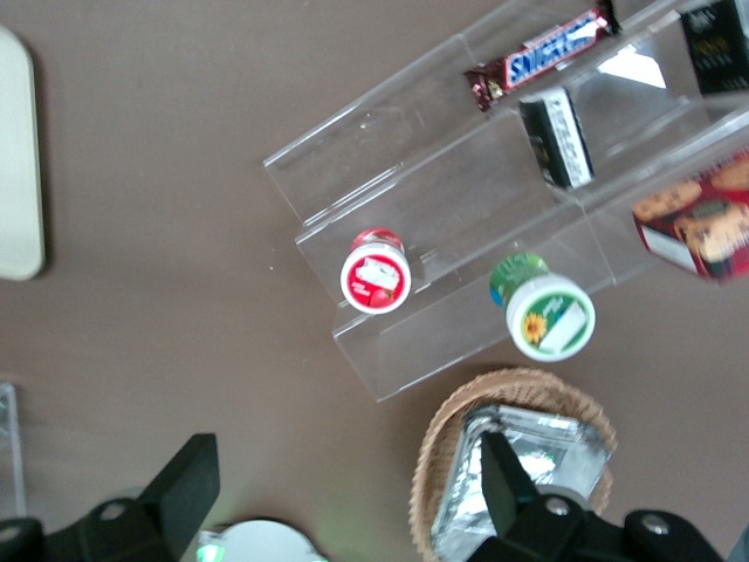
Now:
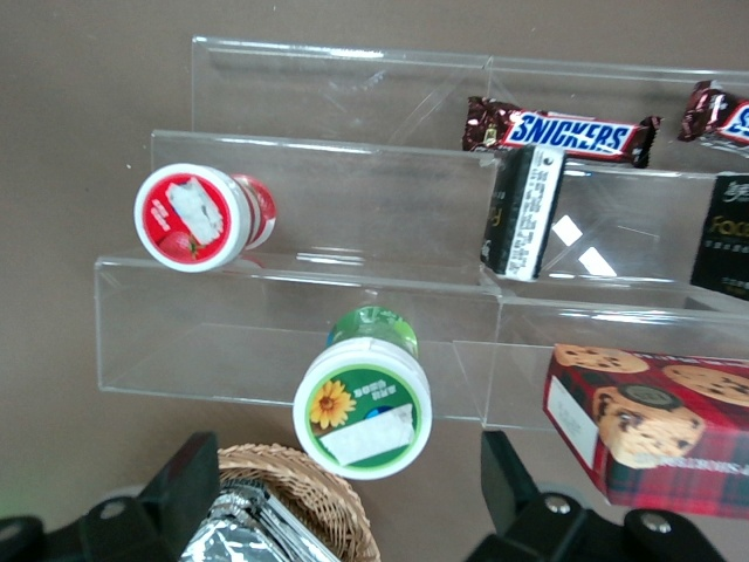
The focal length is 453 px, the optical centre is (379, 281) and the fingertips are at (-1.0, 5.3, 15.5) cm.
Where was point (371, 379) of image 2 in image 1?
[547, 302]
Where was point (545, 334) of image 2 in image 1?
[620, 202]
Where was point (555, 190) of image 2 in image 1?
[572, 114]
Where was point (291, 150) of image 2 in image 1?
[384, 195]
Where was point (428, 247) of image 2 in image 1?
[505, 194]
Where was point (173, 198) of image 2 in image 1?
[362, 275]
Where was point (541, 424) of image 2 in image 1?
[650, 260]
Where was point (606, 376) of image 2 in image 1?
[677, 214]
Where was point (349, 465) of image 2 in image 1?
[561, 351]
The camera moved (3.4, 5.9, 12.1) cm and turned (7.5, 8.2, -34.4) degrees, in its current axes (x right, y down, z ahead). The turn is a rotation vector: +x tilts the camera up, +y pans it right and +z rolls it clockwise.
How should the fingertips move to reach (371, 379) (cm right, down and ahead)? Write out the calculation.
Same point in image 1: (547, 302)
Lens distortion: small
With the camera's turn undone = (547, 302) rotated by (-7.5, -8.2, 34.4) degrees = (426, 429)
Disparity in x = 426 − 371 = 55 px
Pixels from centre = 426 − 379 = 47 px
Depth = (focal length × move right − pixels from centre × move ahead) ÷ disparity = (453 × 3.4 − 47 × 12.1) ÷ 55 = (1540.2 − 568.7) ÷ 55 = 971.5 ÷ 55 = 17.7 cm
Right of the camera = (x − centre x) × depth ÷ focal length = (371 − 379) × 17.7 ÷ 453 = -0.3 cm
Down from the camera = (y − centre y) × depth ÷ focal length = (379 − 281) × 17.7 ÷ 453 = 3.8 cm
From the fingertips = (right, down, depth) − fingertips = (-0.3, 3.8, 17.7) − (-1.0, 5.3, 15.5) = (0.7, -1.5, 2.2) cm
Between the fingers? no
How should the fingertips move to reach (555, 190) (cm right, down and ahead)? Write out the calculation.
Same point in image 1: (572, 114)
Lens distortion: small
With the camera's turn undone = (572, 114) rotated by (-7.5, -8.2, 34.4) degrees = (538, 290)
Disparity in y = 290 − 190 = 100 px
Pixels from centre = 290 − 281 = 9 px
Depth = (focal length × move down − pixels from centre × move ahead) ÷ disparity = (453 × 5.9 − 9 × 12.1) ÷ 100 = (2672.7 − 108.9) ÷ 100 = 2563.8 ÷ 100 = 25.6 cm
Right of the camera = (x − centre x) × depth ÷ focal length = (555 − 379) × 25.6 ÷ 453 = 9.9 cm
Down from the camera = (y − centre y) × depth ÷ focal length = (190 − 281) × 25.6 ÷ 453 = -5.1 cm
From the fingertips = (right, down, depth) − fingertips = (9.9, -5.1, 25.6) − (-1.0, 5.3, 15.5) = (10.9, -10.4, 10.1) cm
Between the fingers? no
